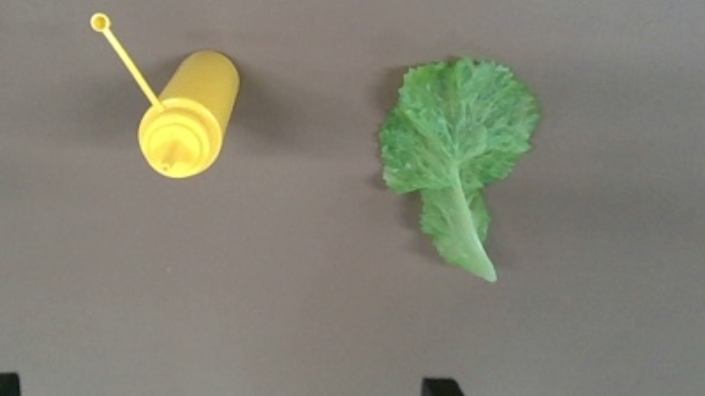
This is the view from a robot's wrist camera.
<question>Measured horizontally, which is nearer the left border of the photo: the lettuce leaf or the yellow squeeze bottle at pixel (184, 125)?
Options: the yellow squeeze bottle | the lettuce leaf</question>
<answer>the yellow squeeze bottle</answer>
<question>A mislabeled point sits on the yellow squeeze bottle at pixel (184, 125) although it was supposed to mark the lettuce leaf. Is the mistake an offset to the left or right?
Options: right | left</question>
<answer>left</answer>
